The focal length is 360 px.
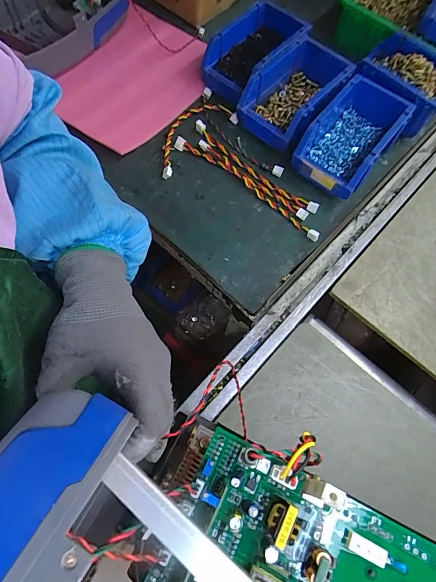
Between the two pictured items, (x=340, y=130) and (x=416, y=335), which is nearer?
(x=416, y=335)

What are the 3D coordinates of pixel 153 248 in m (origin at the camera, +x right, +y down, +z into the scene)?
(-0.158, -0.104, 0.888)

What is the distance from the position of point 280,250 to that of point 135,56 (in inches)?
16.30

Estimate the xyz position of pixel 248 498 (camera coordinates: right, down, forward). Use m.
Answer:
(0.021, 0.141, 0.247)

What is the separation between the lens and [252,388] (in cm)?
46.1

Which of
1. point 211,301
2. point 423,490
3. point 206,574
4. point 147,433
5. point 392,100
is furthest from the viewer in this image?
point 211,301

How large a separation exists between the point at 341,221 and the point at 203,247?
21.4 centimetres

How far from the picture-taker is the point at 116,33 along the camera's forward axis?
0.60m

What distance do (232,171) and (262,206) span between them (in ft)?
0.24

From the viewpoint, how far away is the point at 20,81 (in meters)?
0.27

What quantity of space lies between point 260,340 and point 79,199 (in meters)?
0.30

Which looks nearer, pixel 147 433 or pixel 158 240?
pixel 147 433

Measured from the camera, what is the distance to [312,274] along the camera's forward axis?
52.3cm

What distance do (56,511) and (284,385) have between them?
337 millimetres

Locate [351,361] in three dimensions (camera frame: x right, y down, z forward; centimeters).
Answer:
(17.6, 9.3, 47.7)

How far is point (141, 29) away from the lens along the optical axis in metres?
0.59

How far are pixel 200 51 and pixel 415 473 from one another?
72.1 centimetres

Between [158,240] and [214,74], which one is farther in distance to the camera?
[214,74]

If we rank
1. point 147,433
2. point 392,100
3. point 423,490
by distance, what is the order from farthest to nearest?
1. point 392,100
2. point 423,490
3. point 147,433

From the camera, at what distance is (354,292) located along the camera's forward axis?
1.682 ft

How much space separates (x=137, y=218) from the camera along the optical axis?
0.30 m

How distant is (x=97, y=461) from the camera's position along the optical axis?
178mm

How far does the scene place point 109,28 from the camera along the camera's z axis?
596 millimetres
